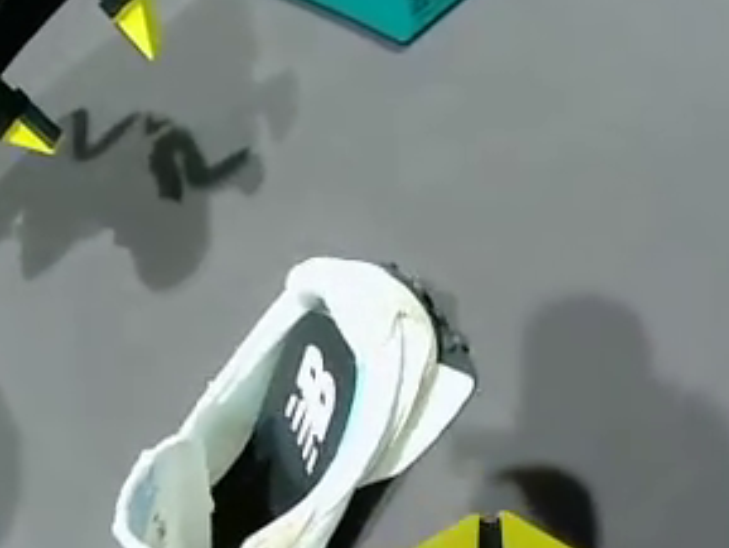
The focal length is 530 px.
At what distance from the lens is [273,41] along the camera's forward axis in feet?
1.48

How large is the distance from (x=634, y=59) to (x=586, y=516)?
1.029 ft

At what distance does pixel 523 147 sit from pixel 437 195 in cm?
6.5

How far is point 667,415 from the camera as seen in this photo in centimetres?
25.0

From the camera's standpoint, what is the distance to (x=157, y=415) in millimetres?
358

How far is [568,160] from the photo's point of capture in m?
0.32

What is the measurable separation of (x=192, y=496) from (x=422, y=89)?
1.000 ft

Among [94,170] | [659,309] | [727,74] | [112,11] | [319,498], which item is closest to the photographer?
[319,498]

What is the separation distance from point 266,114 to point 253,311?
0.536 ft

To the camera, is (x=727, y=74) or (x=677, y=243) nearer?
(x=677, y=243)

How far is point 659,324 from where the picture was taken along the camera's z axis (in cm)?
26.8

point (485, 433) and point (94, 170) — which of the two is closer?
point (485, 433)

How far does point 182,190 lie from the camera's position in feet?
1.38

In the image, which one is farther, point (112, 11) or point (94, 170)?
point (94, 170)

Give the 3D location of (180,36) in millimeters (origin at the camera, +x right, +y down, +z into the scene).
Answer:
(-205, -249, 506)

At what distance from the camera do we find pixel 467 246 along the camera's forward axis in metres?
0.32

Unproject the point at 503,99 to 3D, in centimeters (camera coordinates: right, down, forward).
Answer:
(9.2, -12.4, 35.2)

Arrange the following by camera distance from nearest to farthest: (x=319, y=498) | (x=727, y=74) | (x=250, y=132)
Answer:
1. (x=319, y=498)
2. (x=727, y=74)
3. (x=250, y=132)

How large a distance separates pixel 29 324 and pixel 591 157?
0.50 meters

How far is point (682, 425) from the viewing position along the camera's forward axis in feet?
0.81

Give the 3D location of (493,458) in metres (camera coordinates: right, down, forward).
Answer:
(0.069, 0.101, 0.275)

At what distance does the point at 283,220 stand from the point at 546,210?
17.8cm

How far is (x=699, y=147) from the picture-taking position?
295 mm
